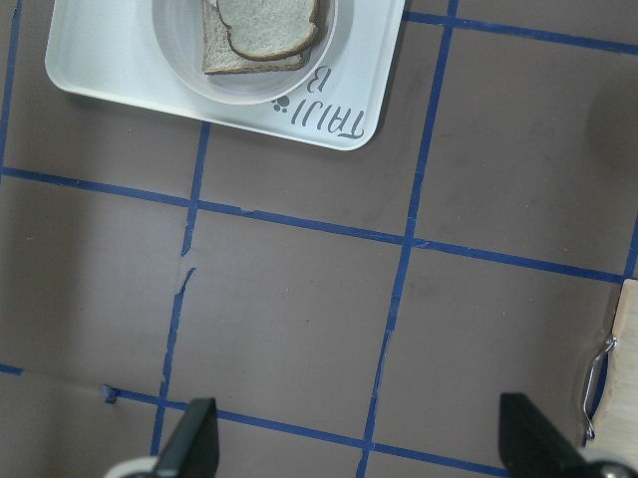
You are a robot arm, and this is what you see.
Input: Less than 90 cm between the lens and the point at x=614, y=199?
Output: Yep
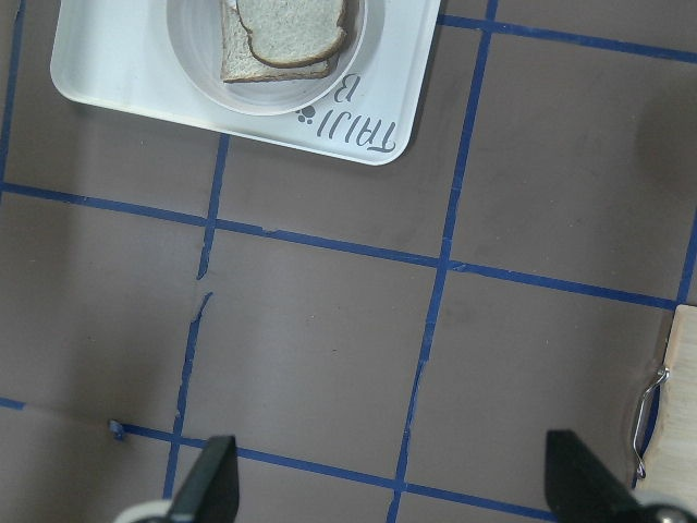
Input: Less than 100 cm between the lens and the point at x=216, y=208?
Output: Yep
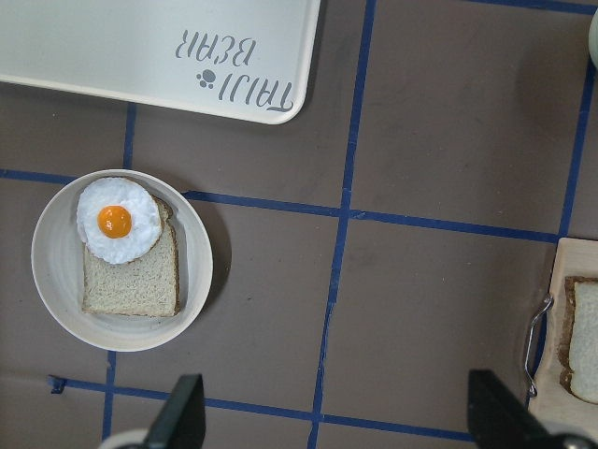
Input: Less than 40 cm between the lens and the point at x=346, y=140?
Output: Nope
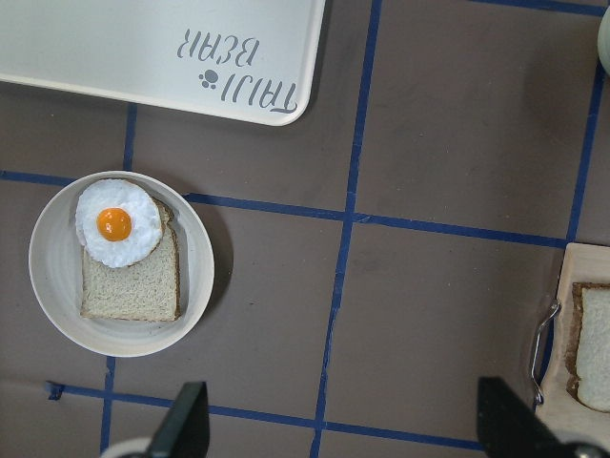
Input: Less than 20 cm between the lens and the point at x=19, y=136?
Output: Nope
